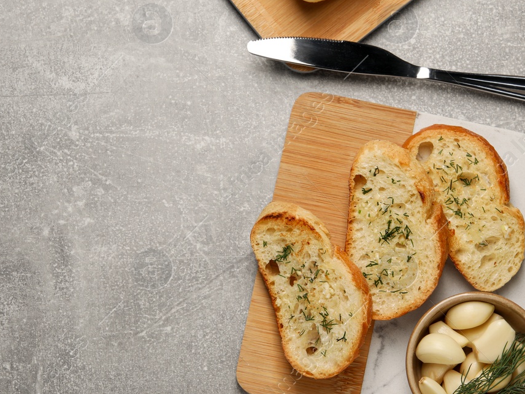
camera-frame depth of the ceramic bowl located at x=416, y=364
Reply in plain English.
In camera coordinates, the ceramic bowl located at x=416, y=364 has a depth of 434mm.
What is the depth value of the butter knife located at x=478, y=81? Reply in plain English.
The butter knife located at x=478, y=81 sits 465mm from the camera.
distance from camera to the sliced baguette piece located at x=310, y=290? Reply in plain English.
The depth of the sliced baguette piece located at x=310, y=290 is 445mm.
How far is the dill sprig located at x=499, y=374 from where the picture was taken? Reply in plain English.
The distance between the lens and the dill sprig located at x=499, y=374 is 417mm.
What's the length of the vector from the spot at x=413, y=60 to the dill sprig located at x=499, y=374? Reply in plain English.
Straight-line distance, the spot at x=413, y=60 to the dill sprig located at x=499, y=374: 182mm.
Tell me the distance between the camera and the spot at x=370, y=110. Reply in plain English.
In this image, the depth of the spot at x=370, y=110 is roughly 467mm.
